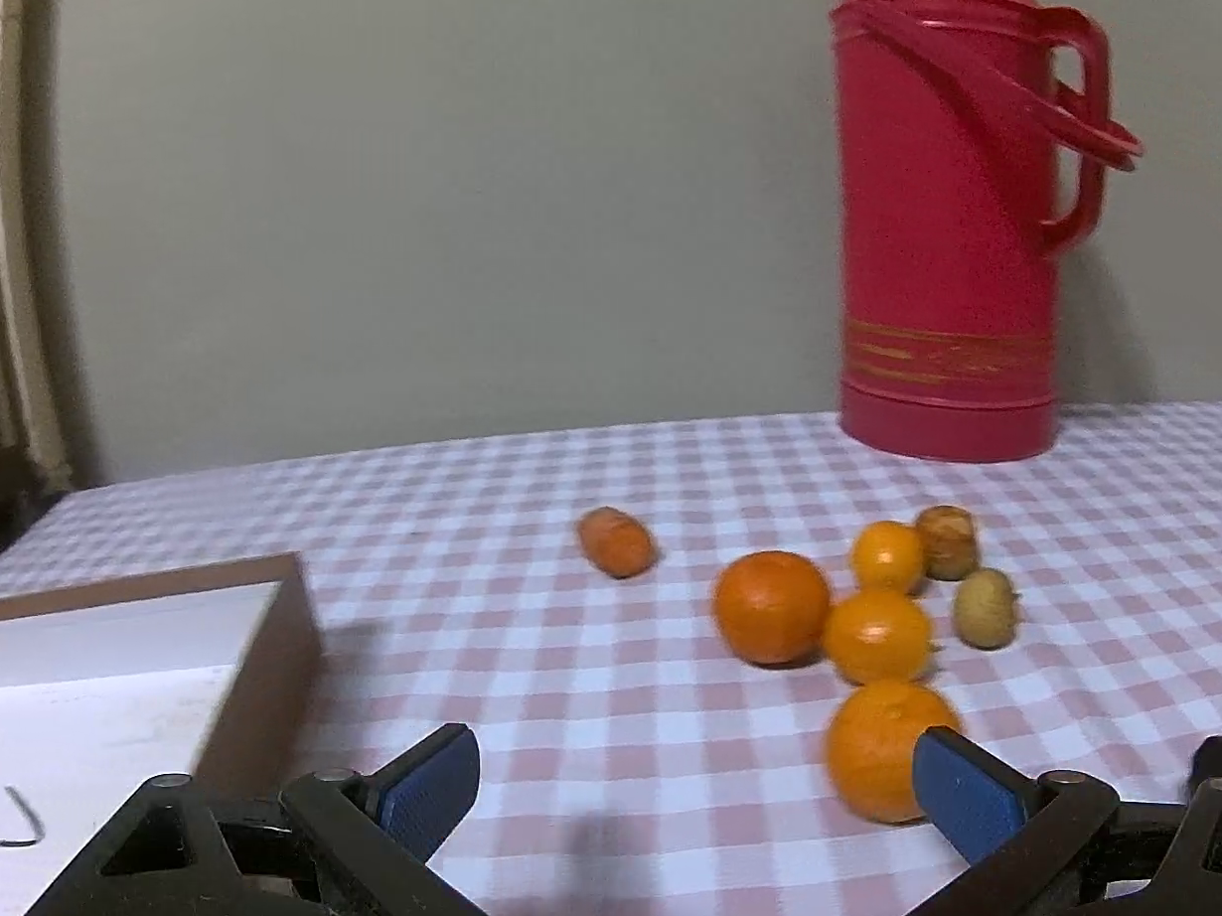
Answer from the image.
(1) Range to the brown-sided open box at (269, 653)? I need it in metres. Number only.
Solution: 0.214
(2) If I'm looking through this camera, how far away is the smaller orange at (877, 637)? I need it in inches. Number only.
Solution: 9.0
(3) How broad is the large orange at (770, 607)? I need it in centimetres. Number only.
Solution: 4.0
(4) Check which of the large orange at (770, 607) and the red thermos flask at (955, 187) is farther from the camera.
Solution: red thermos flask
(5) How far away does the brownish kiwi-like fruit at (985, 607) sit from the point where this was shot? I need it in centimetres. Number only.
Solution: 24.6
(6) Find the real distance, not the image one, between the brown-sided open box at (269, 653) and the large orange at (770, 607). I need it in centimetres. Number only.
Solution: 16.8
